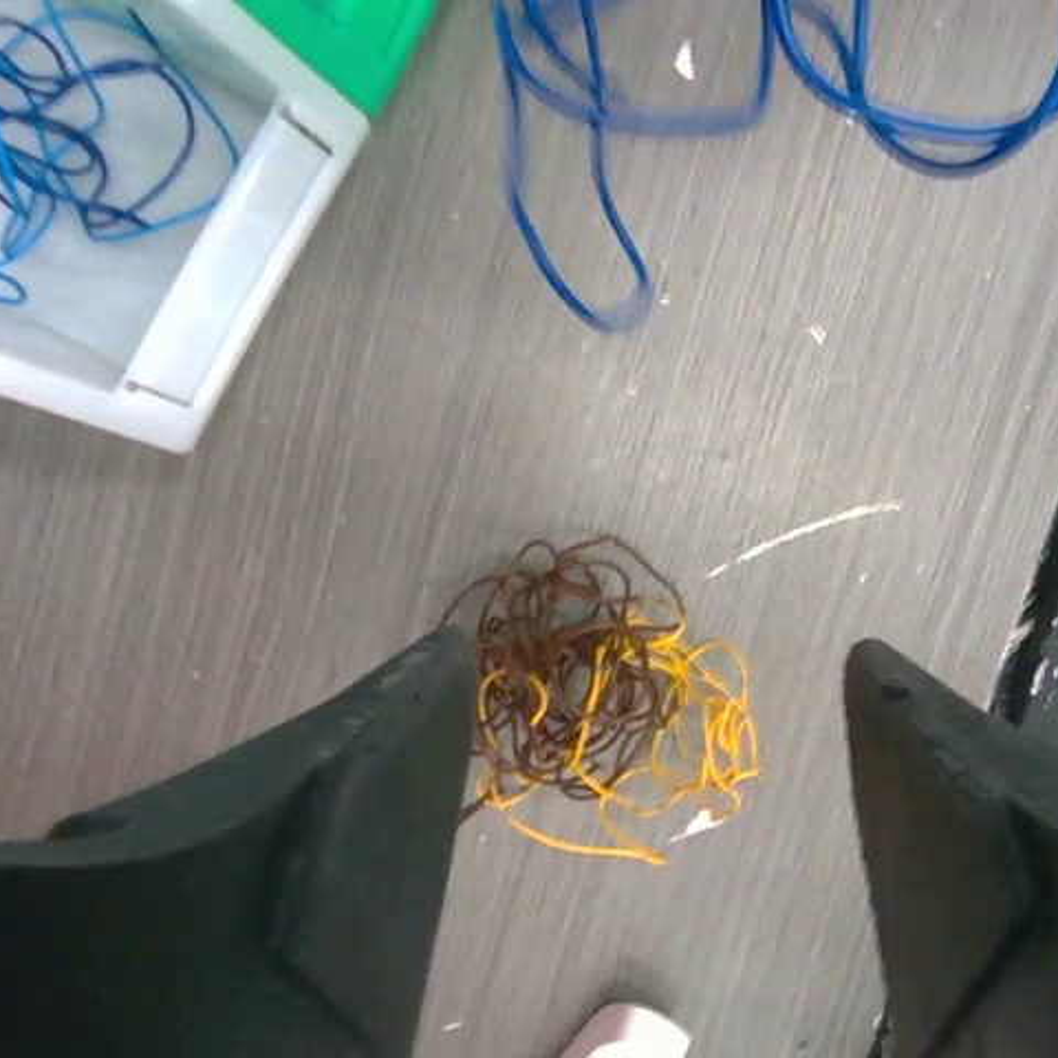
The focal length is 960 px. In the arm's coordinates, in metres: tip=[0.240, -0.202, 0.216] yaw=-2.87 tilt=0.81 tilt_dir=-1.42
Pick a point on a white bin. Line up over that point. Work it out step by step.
White bin: pixel (159, 325)
Going straight down, the gripper lands at: (588, 544)
Error right in the image ≈ -0.128 m
Error up in the image ≈ 0.069 m
Image right, in the arm's axes = (cos(yaw), sin(yaw)) = (cos(-2.87), sin(-2.87)) = (-0.963, -0.268)
Image up, in the arm's axes = (-sin(yaw), cos(yaw)) = (0.268, -0.963)
Move = error right × image right + error up × image up = -0.128 × (-0.963, -0.268) + 0.069 × (0.268, -0.963) = (0.142, -0.032) m
New position = tip + move = (0.240, -0.202) + (0.142, -0.032) = (0.382, -0.234) m
Distance to move = √(0.142² + (-0.032)²) = 0.146 m
Lined up before moving (within 0.02 m)? 0.146 ≥ 0.02, so no
